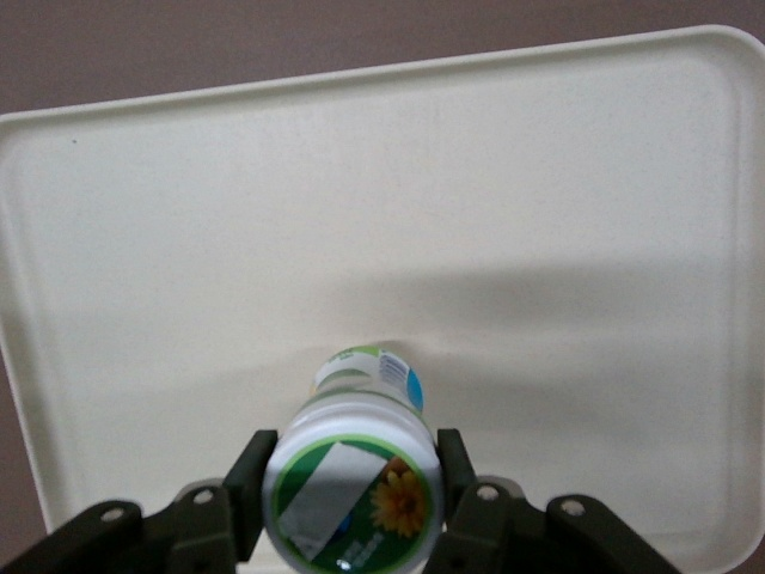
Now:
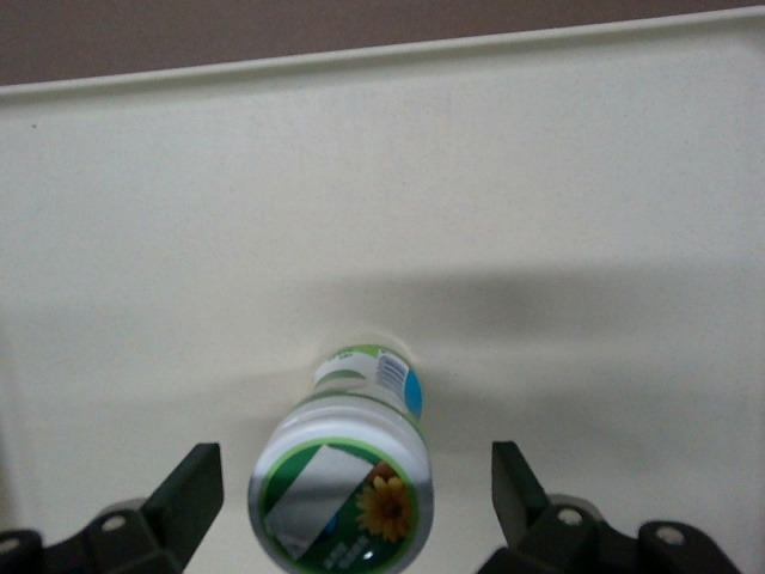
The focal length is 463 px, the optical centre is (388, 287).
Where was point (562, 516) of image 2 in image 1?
on the gripper
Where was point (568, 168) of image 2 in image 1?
[544, 168]
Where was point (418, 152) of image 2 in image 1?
[411, 157]
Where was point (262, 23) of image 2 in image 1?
[272, 47]
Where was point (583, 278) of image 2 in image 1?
[560, 266]
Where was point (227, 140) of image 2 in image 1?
[243, 150]
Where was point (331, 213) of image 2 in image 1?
[335, 213]
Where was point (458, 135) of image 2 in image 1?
[446, 142]
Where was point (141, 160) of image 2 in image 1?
[167, 170]
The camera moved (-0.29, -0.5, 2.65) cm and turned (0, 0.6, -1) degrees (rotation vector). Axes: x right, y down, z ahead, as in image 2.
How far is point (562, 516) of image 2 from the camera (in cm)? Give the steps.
In image 1: it moves with the camera, so can't triangulate
Depth by eye ≈ 9.5 cm
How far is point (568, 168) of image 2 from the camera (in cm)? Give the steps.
In image 1: (544, 168)
Lens distortion: small
Without the rotation = (544, 168) rotated by (0, -0.6, 1) degrees = (541, 171)
Disparity in x = 541 - 568 = -27 px
Pixels from centre = 541 - 388 = 153 px
Depth = (focal length · move right - pixels from centre · move ahead) / disparity = (463 · (-0.29) - 153 · 2.65) / (-27) = (-134.27 - 405.45) / (-27) = -539.72 / (-27) = 20.0 cm
